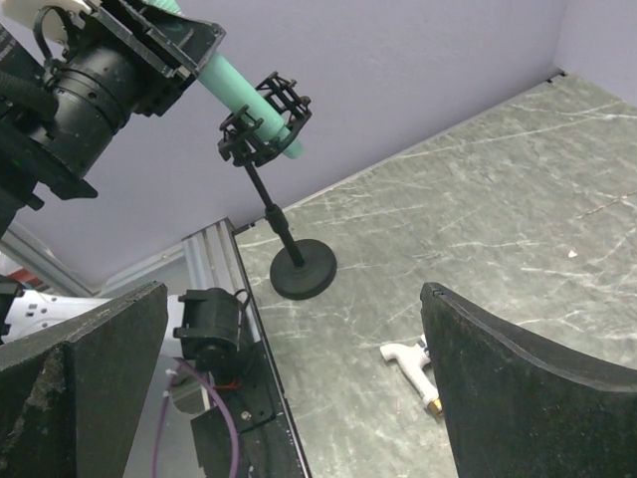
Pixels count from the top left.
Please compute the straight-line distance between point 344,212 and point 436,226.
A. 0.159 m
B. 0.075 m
A
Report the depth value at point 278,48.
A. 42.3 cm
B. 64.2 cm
B
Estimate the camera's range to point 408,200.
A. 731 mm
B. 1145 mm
A
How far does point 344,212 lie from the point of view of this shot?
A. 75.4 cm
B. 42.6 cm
A
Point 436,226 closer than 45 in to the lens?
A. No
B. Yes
B
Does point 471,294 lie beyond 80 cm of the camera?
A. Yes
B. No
B
